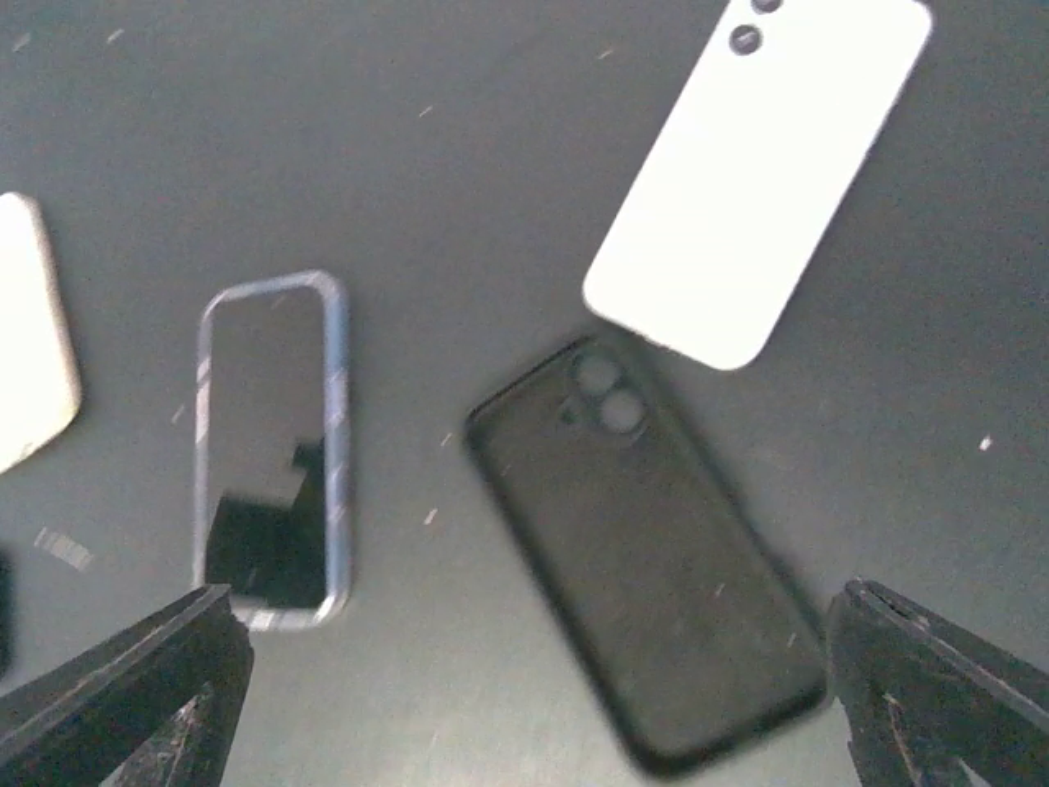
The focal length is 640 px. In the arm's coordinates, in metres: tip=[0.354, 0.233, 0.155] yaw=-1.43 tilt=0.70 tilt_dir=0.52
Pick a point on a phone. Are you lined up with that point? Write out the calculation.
Phone: at (766, 138)
Spot straight below the gripper: (654, 560)
Offset right in the picture ≈ 0.049 m
Offset up in the picture ≈ 0.152 m
Picture right, in the arm's axes = (cos(yaw), sin(yaw)) = (cos(-1.43), sin(-1.43)) = (0.140, -0.990)
Picture up, in the arm's axes = (-sin(yaw), cos(yaw)) = (0.990, 0.140)
Move = offset right * picture right + offset up * picture up = 0.049 * (0.140, -0.990) + 0.152 * (0.990, 0.140) = (0.157, -0.027) m
Target = tip + move = (0.354, 0.233) + (0.157, -0.027) = (0.511, 0.206) m
Length of the move = sqrt(0.157^2 + (-0.027)^2) = 0.159 m
Lined up (within 0.02 m)? 0.159 >= 0.02, so no
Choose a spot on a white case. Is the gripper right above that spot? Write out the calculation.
White case: at (38, 377)
Spot straight below the gripper: (654, 560)
Offset right in the picture ≈ -0.322 m
Offset up in the picture ≈ 0.090 m
Picture right, in the arm's axes = (cos(yaw), sin(yaw)) = (cos(-1.43), sin(-1.43)) = (0.140, -0.990)
Picture up, in the arm's axes = (-sin(yaw), cos(yaw)) = (0.990, 0.140)
Move = offset right * picture right + offset up * picture up = -0.322 * (0.140, -0.990) + 0.090 * (0.990, 0.140) = (0.044, 0.331) m
Target = tip + move = (0.354, 0.233) + (0.044, 0.331) = (0.398, 0.564) m
Length of the move = sqrt(0.044^2 + 0.331^2) = 0.334 m
Lined up (within 0.02 m)? 0.334 >= 0.02, so no
